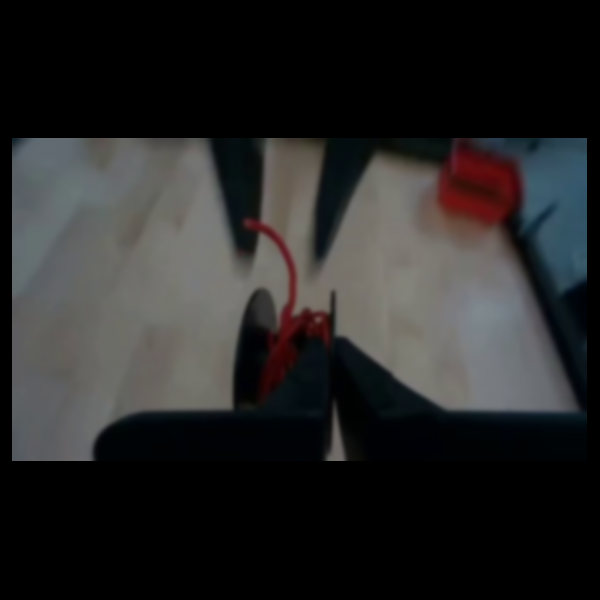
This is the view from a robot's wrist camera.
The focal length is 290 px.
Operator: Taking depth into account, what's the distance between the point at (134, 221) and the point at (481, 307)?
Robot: 17.4 in
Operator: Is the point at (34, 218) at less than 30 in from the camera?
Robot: yes
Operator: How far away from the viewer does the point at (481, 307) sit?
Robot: 14.3 in
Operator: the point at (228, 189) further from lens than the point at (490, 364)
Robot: no
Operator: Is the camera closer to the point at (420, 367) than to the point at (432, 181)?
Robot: yes
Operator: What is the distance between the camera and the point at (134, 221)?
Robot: 13.8 in
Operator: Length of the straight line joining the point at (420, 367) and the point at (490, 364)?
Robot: 3.5 in
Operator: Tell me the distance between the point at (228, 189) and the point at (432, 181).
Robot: 18.5 in
